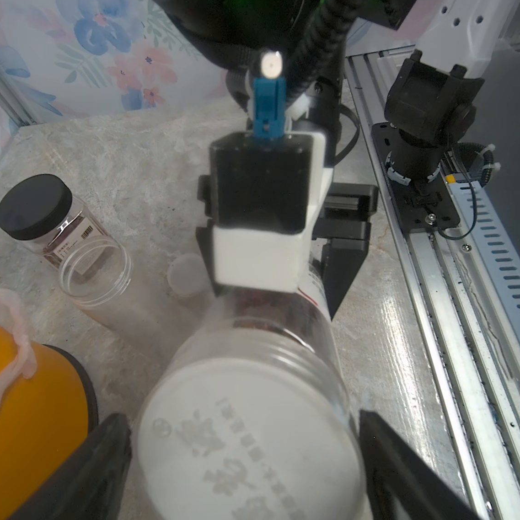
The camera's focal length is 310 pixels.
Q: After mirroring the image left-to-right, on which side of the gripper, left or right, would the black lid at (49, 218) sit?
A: right
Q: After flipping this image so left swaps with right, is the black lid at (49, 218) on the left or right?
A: right
